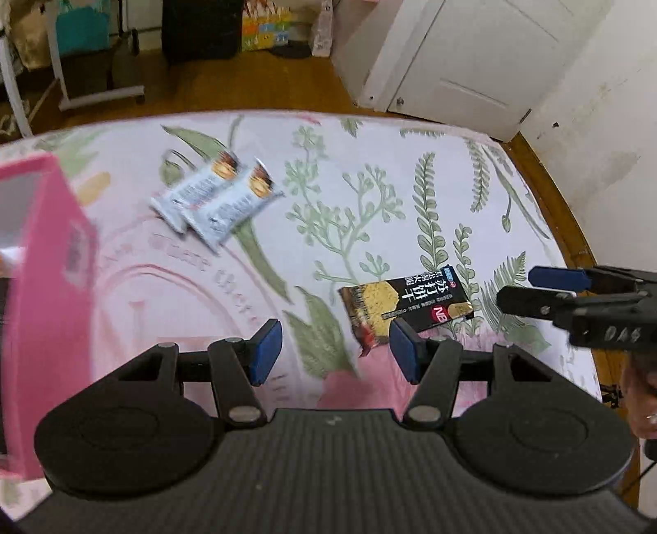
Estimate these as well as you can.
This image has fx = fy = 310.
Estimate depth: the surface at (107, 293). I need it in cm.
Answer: 20.3
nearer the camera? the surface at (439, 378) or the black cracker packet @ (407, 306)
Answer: surface at (439, 378)
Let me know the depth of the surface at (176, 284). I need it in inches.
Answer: 8.9
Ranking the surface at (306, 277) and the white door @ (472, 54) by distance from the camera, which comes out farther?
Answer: white door @ (472, 54)
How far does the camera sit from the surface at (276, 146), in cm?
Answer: 33.7
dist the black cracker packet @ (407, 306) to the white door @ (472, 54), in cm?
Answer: 126.3
